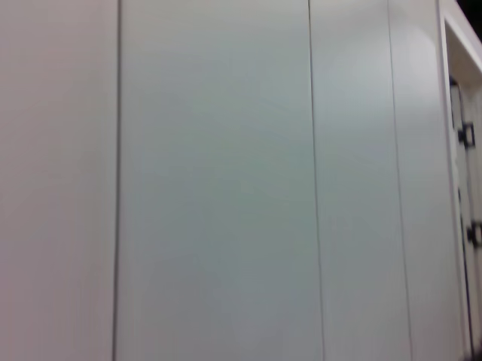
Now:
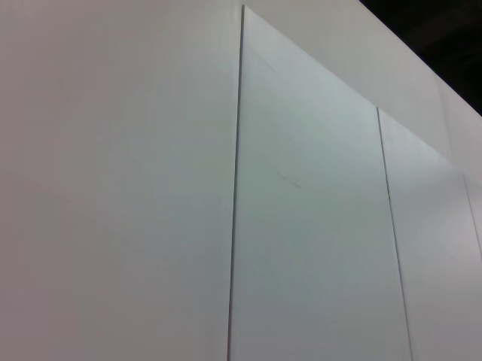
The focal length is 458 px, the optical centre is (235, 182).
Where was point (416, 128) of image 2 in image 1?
out of view
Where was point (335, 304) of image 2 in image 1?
[241, 130]
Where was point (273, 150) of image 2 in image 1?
out of view
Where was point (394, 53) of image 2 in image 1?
out of view
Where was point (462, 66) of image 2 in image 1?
out of view
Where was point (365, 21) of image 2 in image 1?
out of view
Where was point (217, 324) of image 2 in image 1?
[97, 152]
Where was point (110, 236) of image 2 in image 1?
out of view
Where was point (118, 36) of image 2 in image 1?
out of view
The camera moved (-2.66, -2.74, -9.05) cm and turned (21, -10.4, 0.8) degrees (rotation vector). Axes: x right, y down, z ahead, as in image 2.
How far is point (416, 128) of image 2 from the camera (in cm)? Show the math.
In image 1: out of view, so can't triangulate
Depth ≈ 109.3 cm
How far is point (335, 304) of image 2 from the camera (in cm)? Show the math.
In image 1: (241, 130)
Lens distortion: small
Without the rotation = (241, 130) rotated by (-21, 10.4, -0.8) degrees = (328, 301)
Shift in x = 328 - 335 = -7 px, too small to triangulate
Depth ≈ 64.3 cm
